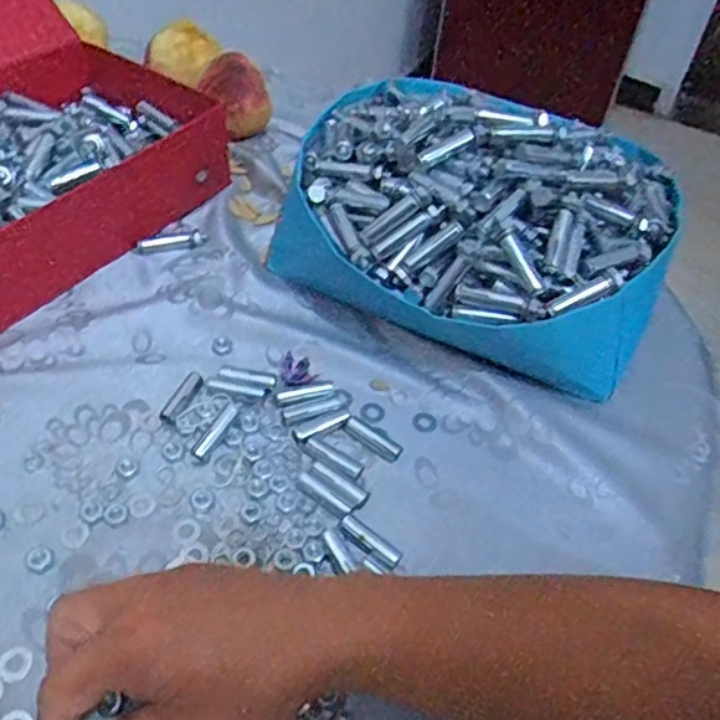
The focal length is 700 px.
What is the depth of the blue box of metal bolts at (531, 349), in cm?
52.7
